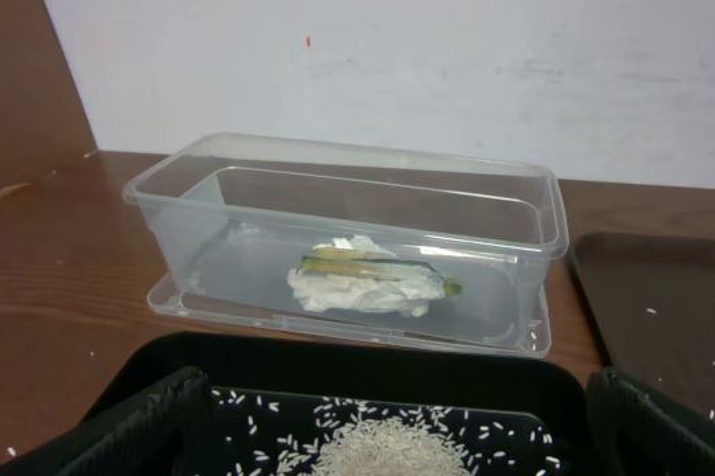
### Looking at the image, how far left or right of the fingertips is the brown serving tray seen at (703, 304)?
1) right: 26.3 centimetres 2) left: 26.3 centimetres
1

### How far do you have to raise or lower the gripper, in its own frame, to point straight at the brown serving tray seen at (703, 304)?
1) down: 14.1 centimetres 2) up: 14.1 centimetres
1

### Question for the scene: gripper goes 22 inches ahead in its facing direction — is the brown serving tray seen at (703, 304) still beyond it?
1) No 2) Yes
1

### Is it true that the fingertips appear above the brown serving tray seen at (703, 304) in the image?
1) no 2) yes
1

